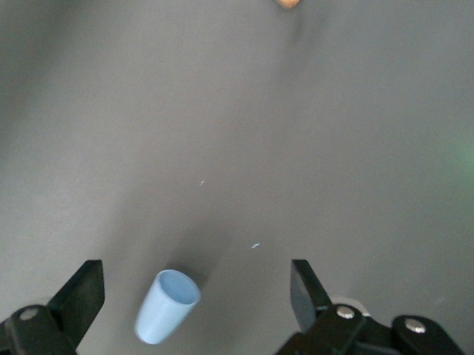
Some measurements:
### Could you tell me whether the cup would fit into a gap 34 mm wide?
No.

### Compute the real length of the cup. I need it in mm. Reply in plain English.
125 mm end to end.

